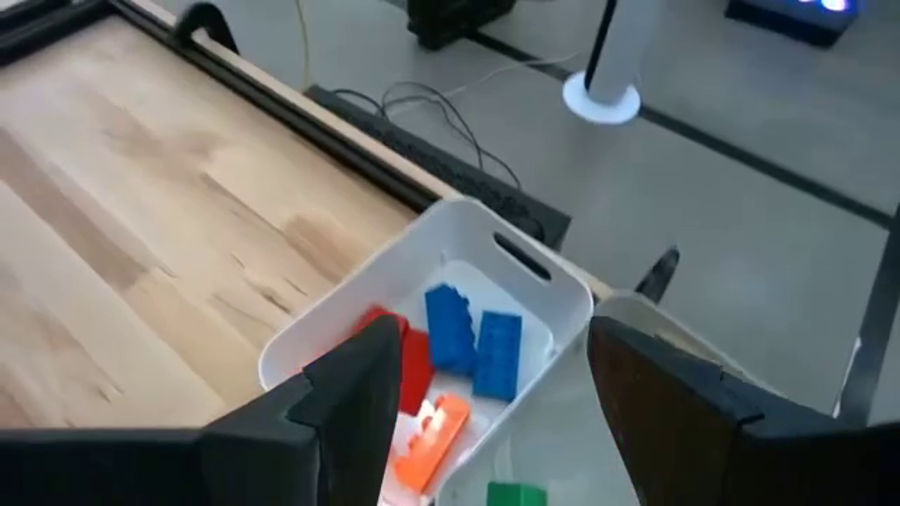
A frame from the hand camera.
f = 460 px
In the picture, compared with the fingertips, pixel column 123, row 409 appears lower.
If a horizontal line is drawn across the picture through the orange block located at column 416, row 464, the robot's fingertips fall above it.
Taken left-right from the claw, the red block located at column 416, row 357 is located 4.2 centimeters to the left.
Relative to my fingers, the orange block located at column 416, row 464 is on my left.
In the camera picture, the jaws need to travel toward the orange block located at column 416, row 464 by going down.
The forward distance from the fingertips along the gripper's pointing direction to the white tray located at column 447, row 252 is 27.8 centimeters.
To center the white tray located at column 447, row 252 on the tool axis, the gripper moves 2.0 centimeters to the left and 8.1 centimeters down.
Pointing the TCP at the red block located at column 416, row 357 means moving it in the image down.
